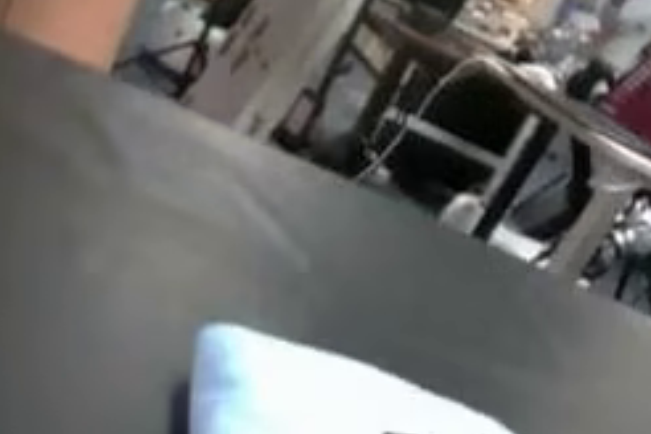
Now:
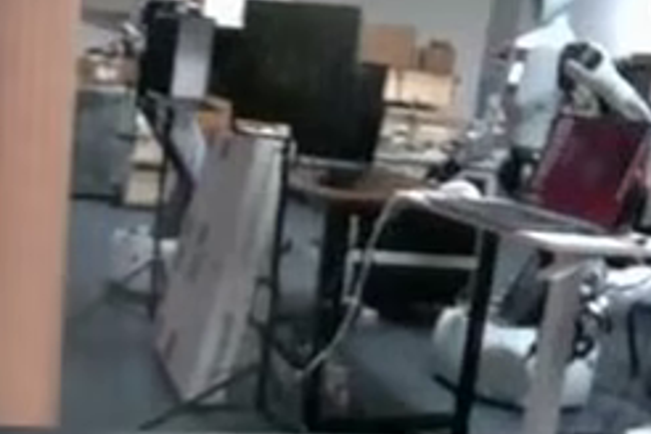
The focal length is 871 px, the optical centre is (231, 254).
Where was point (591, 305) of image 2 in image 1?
[617, 234]
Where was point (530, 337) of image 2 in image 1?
[539, 247]
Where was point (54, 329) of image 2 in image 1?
[106, 52]
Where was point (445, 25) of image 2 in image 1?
out of view
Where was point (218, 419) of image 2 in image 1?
hidden
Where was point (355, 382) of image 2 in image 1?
hidden
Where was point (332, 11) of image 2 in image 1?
out of view
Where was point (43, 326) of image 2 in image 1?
[96, 46]
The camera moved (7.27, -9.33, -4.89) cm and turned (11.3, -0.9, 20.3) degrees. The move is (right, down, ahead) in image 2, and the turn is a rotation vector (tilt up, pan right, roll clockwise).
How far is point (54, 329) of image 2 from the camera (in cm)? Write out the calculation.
Match in image 1: (106, 52)
Lens distortion: small
Without the rotation = (106, 52) rotated by (-11.3, 0.9, -20.3) degrees = (91, 276)
Shift in y = 276 - 329 = -53 px
Pixels from centre = 276 - 254 = 22 px
Depth = (focal length * move down - pixels from centre * move ahead) / shift = (871 * (-9.33) - 22 * (-4.89)) / (-53) = (-8126.43 - (-107.58)) / (-53) = -8018.85 / (-53) = 151.3 cm
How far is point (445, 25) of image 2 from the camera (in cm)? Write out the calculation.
Match in image 1: out of view, so can't triangulate
Estimated depth ≈ 689.5 cm
